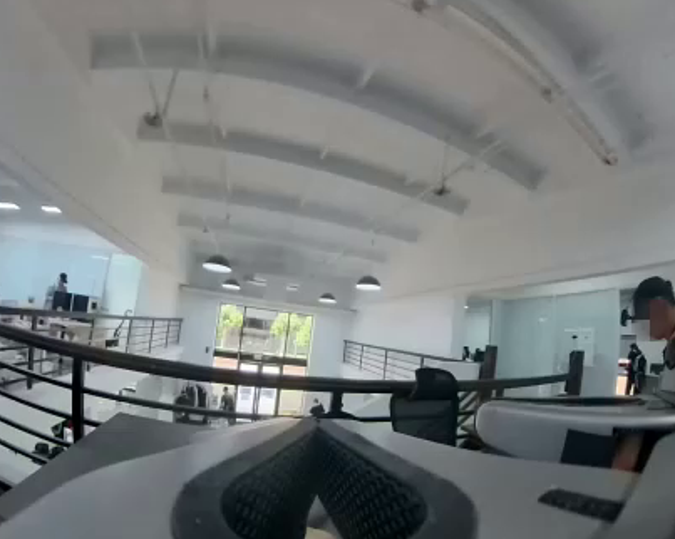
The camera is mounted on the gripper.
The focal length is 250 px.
checking depth order, pixel [327, 308] or pixel [126, 213] nearer the camera? Tell me briefly.
Answer: Looking at pixel [327, 308] and pixel [126, 213], what sits nearer the lens is pixel [126, 213].
From where this photo was taken, how far away is pixel [432, 343]? Report lengths in m. A rough figure will do. Tell me briefly.
Answer: The z-distance from the camera to pixel [432, 343] is 5.0 meters.
Distance of pixel [186, 97] from camera < 1 meter? (Y/N)
Answer: N
Which one is less deep in the scene, pixel [87, 250] or pixel [235, 359]? Tell me briefly.
Answer: Between pixel [87, 250] and pixel [235, 359], the one closer to the camera is pixel [87, 250].
